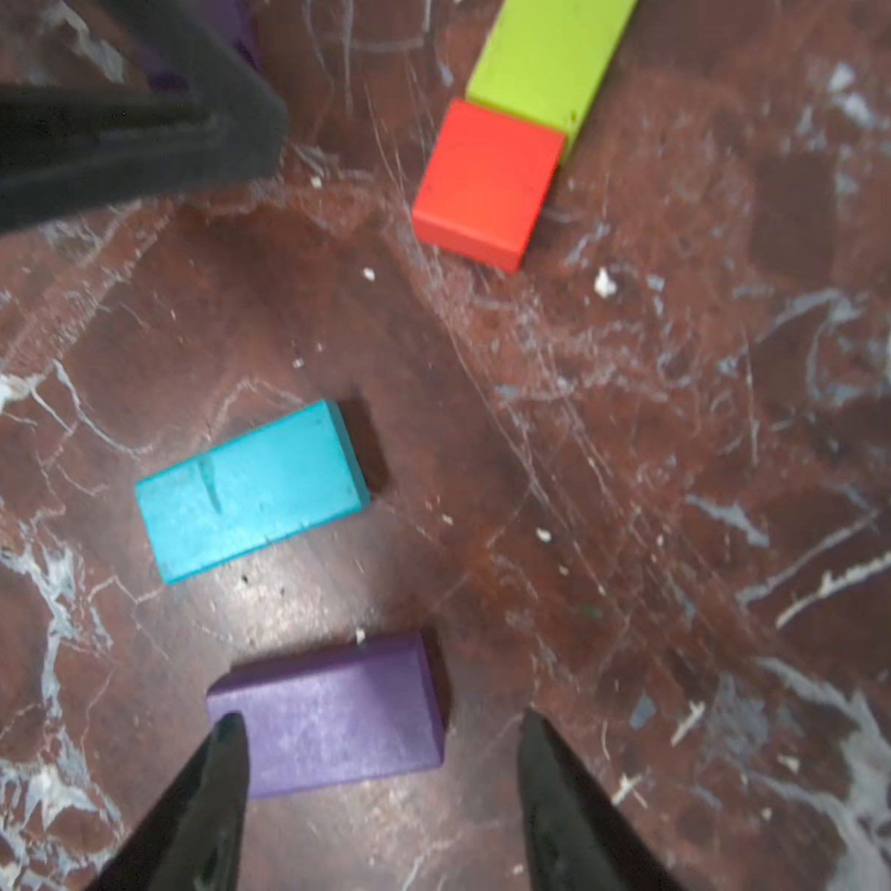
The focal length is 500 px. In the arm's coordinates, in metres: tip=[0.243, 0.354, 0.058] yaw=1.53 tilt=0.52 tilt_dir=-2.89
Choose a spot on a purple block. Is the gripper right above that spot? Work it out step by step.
Purple block: at (326, 715)
Going straight down, the gripper lands at: (404, 665)
Gap right in the image ≈ -0.020 m
Gap up in the image ≈ -0.014 m
Image right, in the arm's axes = (cos(yaw), sin(yaw)) = (cos(1.53), sin(1.53)) = (0.041, 0.999)
Image up, in the arm's axes = (-sin(yaw), cos(yaw)) = (-0.999, 0.041)
Move = gap right × image right + gap up × image up = -0.020 × (0.041, 0.999) + (-0.014) × (-0.999, 0.041) = (0.013, -0.021) m
Goal = tip + move = (0.243, 0.354) + (0.013, -0.021) = (0.256, 0.333) m
Length of the move = √(0.013² + (-0.021)²) = 0.025 m
Lined up (within 0.02 m)? 0.025 ≥ 0.02, so no
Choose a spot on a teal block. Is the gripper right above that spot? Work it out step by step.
Teal block: at (249, 491)
Going straight down, the gripper lands at: (404, 665)
Gap right in the image ≈ -0.043 m
Gap up in the image ≈ 0.041 m
Image right, in the arm's axes = (cos(yaw), sin(yaw)) = (cos(1.53), sin(1.53)) = (0.041, 0.999)
Image up, in the arm's axes = (-sin(yaw), cos(yaw)) = (-0.999, 0.041)
Move = gap right × image right + gap up × image up = -0.043 × (0.041, 0.999) + 0.041 × (-0.999, 0.041) = (-0.043, -0.041) m
Goal = tip + move = (0.243, 0.354) + (-0.043, -0.041) = (0.200, 0.313) m
Length of the move = √((-0.043)² + (-0.041)²) = 0.059 m
Lined up (within 0.02 m)? 0.059 ≥ 0.02, so no
